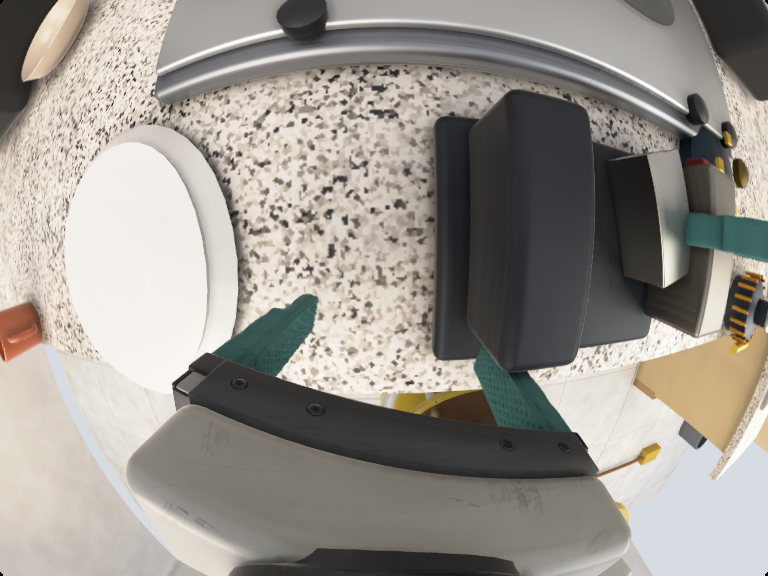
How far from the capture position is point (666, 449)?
58.05 inches

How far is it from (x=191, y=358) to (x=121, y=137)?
22.9 centimetres

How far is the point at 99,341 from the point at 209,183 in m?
0.23

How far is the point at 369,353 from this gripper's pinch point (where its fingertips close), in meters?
0.06

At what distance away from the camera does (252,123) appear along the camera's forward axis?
0.19 metres

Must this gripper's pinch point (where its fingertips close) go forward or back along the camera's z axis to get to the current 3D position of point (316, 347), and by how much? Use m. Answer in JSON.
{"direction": "forward", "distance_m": 0.045}

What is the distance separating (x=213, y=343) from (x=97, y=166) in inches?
8.76

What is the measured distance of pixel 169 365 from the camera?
20.9cm

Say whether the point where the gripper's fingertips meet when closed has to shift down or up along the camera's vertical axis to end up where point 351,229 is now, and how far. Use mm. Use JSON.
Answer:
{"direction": "up", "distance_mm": 73}

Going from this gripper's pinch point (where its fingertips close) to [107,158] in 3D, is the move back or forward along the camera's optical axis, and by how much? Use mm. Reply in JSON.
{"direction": "back", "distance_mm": 20}

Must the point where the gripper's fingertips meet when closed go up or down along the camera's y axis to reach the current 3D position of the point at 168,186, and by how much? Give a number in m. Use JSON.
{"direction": "up", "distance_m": 0.110}

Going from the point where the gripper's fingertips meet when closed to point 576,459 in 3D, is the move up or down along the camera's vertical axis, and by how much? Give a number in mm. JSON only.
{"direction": "down", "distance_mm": 18}

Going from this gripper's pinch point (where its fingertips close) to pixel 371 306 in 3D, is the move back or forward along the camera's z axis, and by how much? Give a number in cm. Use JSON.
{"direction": "forward", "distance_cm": 3.7}

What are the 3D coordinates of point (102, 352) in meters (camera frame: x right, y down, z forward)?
(-0.320, 0.073, 0.209)

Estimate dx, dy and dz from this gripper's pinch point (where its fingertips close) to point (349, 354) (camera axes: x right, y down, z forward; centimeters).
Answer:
(-3.8, 2.4, 4.6)

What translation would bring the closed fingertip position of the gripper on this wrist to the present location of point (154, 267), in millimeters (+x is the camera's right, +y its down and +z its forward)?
(-203, -47, 5)

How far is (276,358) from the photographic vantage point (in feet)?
0.40

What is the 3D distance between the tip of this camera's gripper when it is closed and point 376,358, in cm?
5.7

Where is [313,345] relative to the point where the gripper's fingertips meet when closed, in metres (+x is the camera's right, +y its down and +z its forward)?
(-0.067, 0.017, 0.045)

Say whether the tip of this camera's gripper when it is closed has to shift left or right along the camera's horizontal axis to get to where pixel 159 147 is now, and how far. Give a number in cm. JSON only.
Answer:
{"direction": "left", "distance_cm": 19.9}
